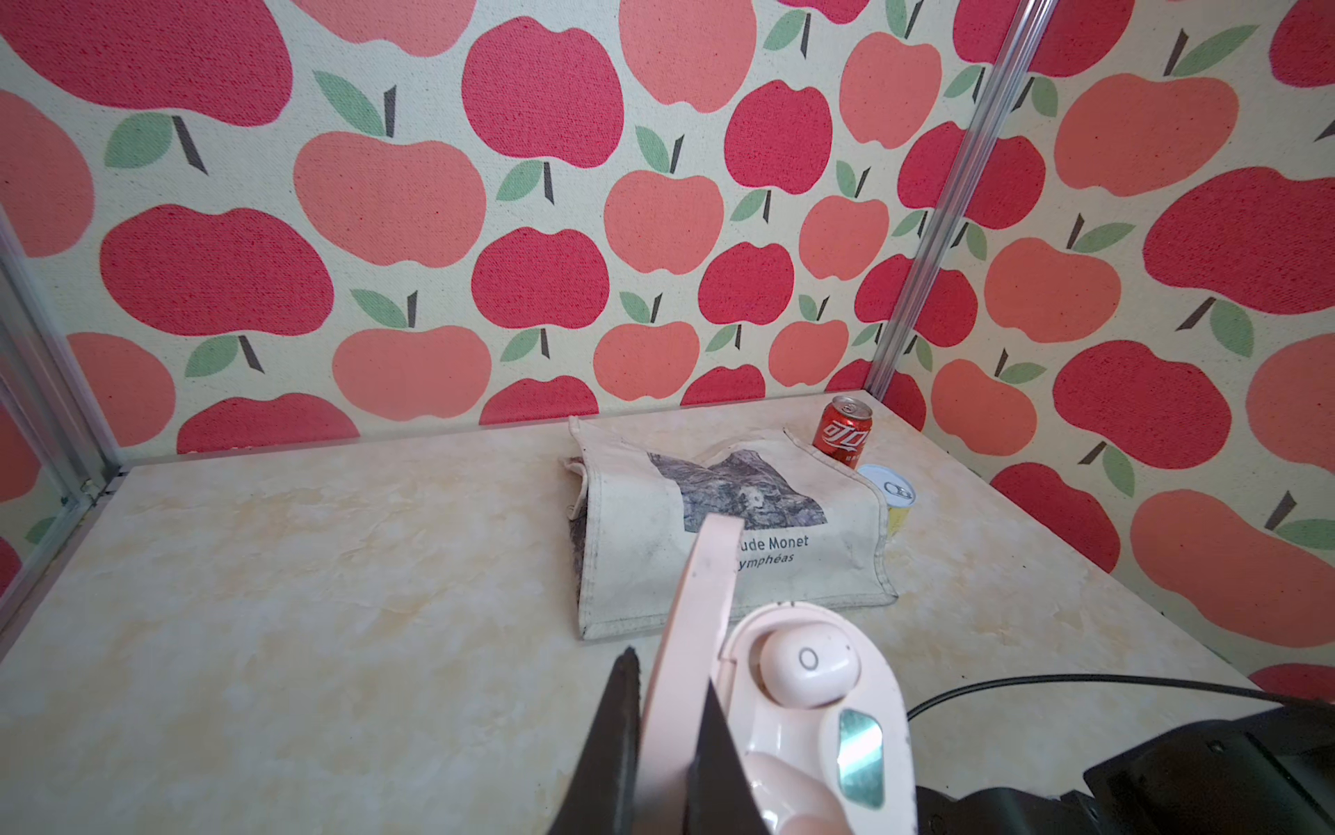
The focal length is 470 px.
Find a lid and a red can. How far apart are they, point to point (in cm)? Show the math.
Lid: at (883, 476), depth ≈ 61.2 cm
Red can: at (845, 422), depth ≈ 62.1 cm
Gap in the image plane ≈ 8.1 cm
Depth gap = 62.1 - 61.2 = 0.9 cm
Total distance = √(gap in the image plane² + depth gap²) = √(8.1² + 0.9²) = 8.1 cm
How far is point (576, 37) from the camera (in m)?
0.530
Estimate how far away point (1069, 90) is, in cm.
68.8
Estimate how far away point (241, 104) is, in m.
0.443
